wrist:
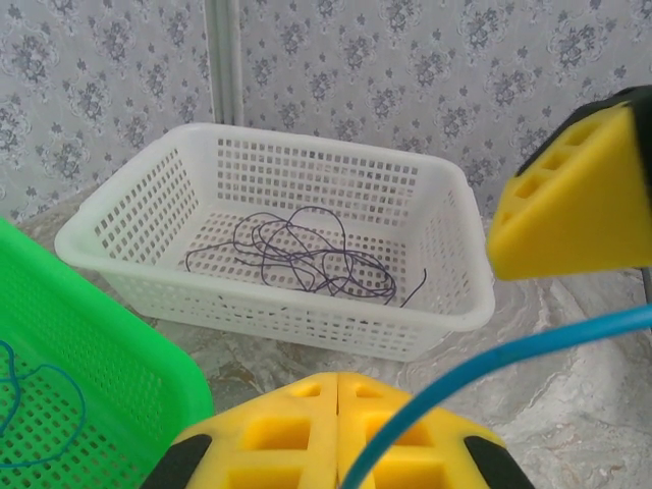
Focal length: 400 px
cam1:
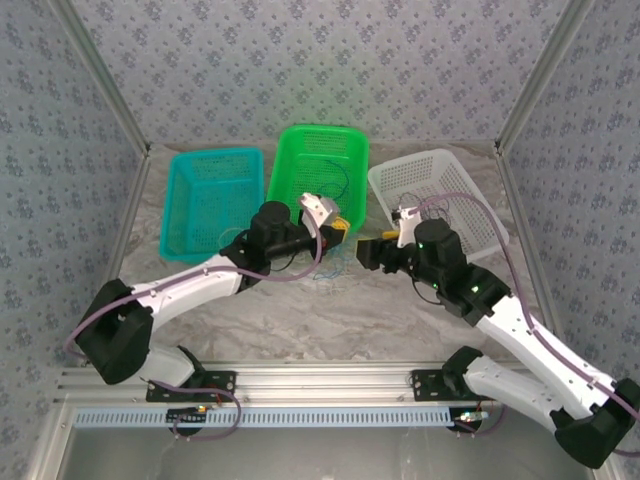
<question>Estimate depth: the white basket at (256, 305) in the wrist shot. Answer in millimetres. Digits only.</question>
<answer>315</answer>
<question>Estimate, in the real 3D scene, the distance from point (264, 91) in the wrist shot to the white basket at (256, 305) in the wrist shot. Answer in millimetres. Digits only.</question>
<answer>529</answer>
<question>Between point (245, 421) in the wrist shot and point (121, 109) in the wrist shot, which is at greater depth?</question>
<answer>point (121, 109) in the wrist shot</answer>
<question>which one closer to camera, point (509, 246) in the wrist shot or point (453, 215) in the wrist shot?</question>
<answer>point (509, 246) in the wrist shot</answer>
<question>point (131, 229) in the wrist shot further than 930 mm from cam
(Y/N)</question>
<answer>N</answer>
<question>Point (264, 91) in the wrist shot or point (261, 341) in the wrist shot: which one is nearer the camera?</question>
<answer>point (261, 341) in the wrist shot</answer>
